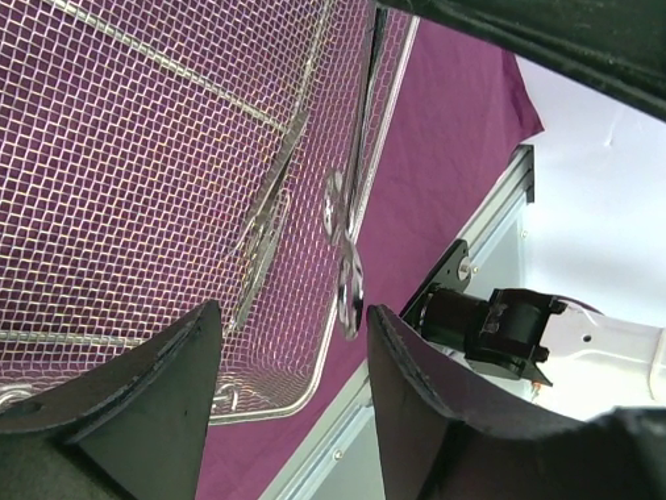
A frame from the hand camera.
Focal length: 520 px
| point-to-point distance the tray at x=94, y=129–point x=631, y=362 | 41.5 centimetres |
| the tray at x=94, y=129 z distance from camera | 25.2 centimetres |
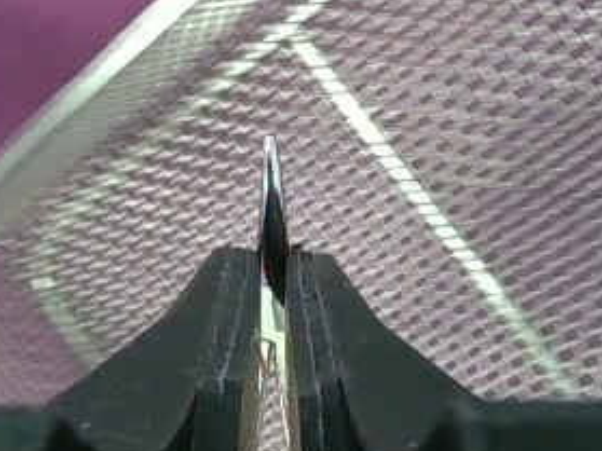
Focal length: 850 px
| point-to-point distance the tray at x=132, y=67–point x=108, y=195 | 9.4 centimetres |
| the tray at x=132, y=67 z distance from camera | 23.4 centimetres |
